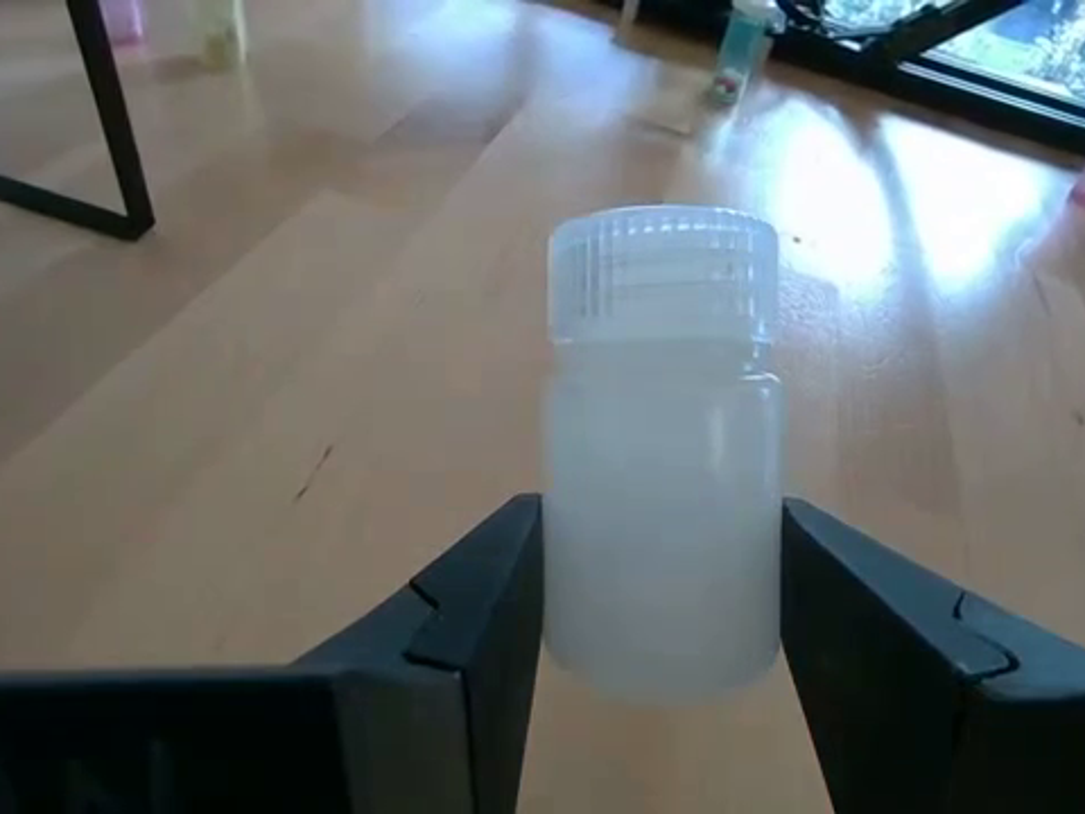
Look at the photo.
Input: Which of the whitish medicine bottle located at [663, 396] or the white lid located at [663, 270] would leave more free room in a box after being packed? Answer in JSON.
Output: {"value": "the white lid"}
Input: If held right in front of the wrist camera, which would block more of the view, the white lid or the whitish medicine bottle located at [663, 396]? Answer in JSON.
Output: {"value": "the whitish medicine bottle"}
